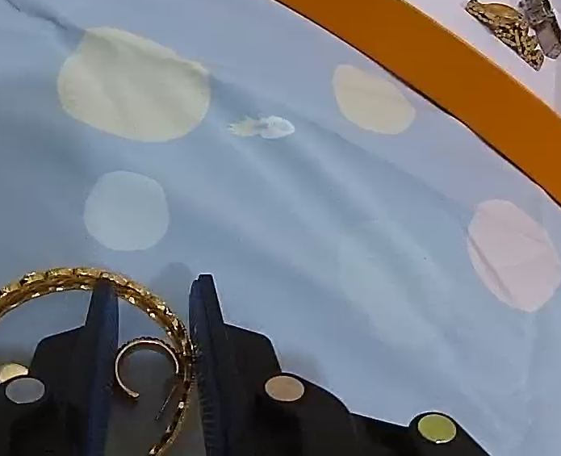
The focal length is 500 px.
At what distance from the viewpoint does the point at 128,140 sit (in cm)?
14.7

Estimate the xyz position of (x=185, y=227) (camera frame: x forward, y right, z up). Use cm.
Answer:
(13.9, -2.7, 0.0)

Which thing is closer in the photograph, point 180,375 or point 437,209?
point 180,375

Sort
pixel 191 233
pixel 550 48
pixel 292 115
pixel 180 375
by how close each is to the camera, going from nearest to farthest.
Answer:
1. pixel 180 375
2. pixel 191 233
3. pixel 292 115
4. pixel 550 48

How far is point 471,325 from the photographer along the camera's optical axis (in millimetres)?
153

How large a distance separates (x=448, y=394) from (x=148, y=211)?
104mm

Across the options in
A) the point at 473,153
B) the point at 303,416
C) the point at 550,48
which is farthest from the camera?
the point at 550,48

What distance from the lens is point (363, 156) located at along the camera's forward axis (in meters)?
0.171

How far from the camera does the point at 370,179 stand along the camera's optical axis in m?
0.167

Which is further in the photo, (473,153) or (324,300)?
(473,153)

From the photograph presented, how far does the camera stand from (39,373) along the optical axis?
81 millimetres

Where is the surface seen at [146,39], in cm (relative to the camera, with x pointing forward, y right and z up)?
(16.9, -4.7, 6.9)

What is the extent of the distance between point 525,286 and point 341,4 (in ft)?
0.422

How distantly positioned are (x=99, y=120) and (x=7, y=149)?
0.031m

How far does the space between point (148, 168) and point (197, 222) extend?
23 mm

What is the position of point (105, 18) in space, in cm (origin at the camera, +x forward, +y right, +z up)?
(16.9, -6.4, 7.9)

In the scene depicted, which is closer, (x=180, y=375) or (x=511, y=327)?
(x=180, y=375)

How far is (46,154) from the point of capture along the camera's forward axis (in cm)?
13.6

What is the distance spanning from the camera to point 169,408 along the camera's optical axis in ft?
0.379

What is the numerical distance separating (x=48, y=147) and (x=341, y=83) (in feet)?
0.359

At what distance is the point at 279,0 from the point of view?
19.8 cm

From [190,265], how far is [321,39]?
0.371 ft

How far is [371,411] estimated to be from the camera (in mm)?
130
